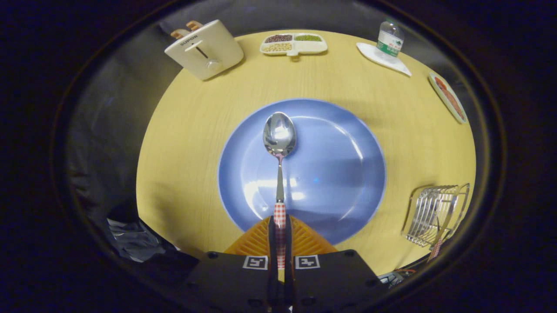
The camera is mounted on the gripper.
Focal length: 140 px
What's the z-distance of the round blue plate near <348, 174> from the camera? Reply in plain English.
The z-distance from the camera to the round blue plate near <348, 174> is 0.168 m.
In this picture, how far from the camera is the point at <323, 219>? Reply in plain English.
From the lens, the point at <323, 219> is about 0.160 m away.
Let me know the depth of the point at <232, 201>. Reply in plain English.
The camera's distance to the point at <232, 201> comes out to 0.170 m.
